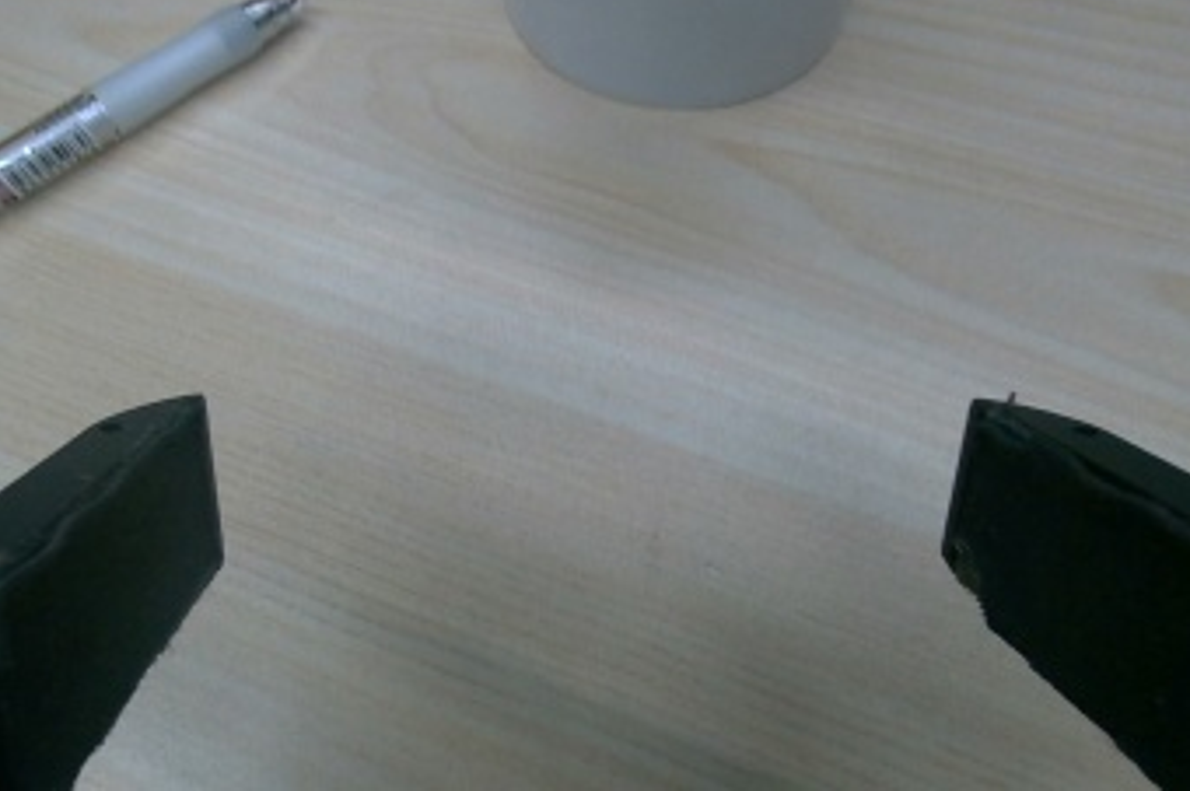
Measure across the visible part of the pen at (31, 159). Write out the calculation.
True span: about 1.3 cm
Edges: (16, 134), (48, 188)
Span in the image = sqrt((48 - 16)^2 + (188 - 134)^2) = 63 px
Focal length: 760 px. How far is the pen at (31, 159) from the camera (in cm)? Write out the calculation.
Distance from the camera = focal length * true span / span in the image = 760 * 1.3 / 63 = 15.7 cm
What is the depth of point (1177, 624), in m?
0.063
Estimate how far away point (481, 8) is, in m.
0.187
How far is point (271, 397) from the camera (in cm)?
14.5
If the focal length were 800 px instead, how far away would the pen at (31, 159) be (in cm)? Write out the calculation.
Distance from the camera = focal length * true span / span in the image = 800 * 1.3 / 63 = 16.5 cm
